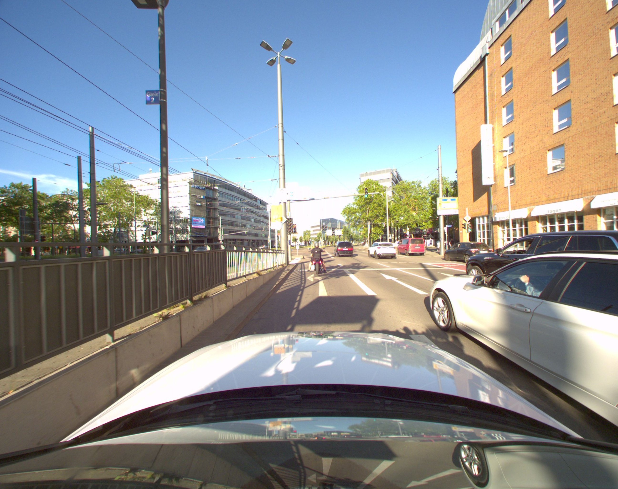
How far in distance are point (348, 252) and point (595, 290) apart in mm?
22083

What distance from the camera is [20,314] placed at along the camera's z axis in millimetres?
1600

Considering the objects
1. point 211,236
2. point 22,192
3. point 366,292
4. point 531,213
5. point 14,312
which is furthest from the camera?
point 211,236

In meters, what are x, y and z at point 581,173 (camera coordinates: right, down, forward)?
(17.51, -4.50, 15.11)

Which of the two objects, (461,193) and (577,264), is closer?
(577,264)

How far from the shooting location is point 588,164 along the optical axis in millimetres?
14724

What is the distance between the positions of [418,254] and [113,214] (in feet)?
221

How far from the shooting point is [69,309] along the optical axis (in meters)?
1.90

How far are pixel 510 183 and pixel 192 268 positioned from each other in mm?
23954

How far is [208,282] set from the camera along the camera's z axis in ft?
14.1

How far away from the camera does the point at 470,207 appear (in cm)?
2616

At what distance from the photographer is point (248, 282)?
6421 millimetres

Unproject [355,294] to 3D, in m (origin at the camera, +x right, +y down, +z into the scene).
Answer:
(1.27, 1.50, 6.89)

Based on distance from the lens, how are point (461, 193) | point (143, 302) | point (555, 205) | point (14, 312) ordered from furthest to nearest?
point (461, 193) > point (555, 205) > point (143, 302) > point (14, 312)

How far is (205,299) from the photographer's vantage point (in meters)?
3.96

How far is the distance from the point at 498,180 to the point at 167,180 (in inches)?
1082

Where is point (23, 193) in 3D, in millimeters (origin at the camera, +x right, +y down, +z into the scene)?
(-58444, -9831, 46554)

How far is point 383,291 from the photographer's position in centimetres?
708

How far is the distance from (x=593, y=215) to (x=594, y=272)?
19654mm

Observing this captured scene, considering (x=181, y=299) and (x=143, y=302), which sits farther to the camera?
(x=181, y=299)

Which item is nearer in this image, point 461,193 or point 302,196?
point 302,196

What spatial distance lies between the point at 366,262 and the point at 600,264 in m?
15.8

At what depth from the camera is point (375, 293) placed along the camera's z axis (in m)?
6.94
